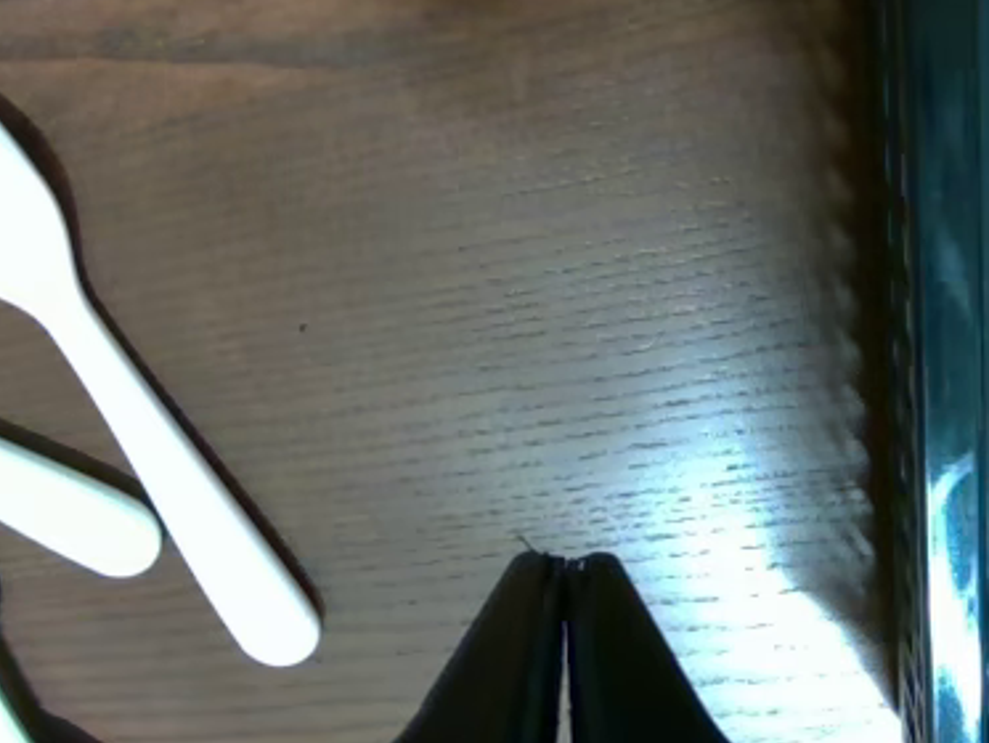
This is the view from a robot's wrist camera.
Prompt: Please tell me how long the white handle at (258, 598) is.
A. 2.1 inches B. 0.5 inches C. 4.1 inches D. 1.1 inches
Response: C

